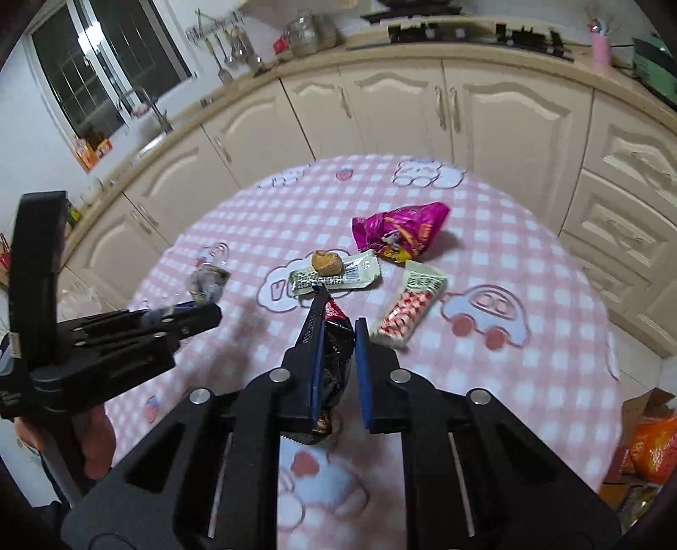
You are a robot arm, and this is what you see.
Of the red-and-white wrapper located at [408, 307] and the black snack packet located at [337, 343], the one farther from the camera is the red-and-white wrapper.
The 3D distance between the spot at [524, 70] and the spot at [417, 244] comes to 572 millimeters.
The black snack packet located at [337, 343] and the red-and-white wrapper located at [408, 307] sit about 76 millimeters from each other.
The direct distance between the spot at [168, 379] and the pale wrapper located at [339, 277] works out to 202 millimeters.
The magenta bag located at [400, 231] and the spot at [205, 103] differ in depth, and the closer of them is the magenta bag located at [400, 231].
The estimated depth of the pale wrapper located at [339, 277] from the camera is 209 millimeters.
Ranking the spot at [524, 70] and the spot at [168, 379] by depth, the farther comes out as the spot at [524, 70].
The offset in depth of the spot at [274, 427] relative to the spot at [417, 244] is -126 millimeters.
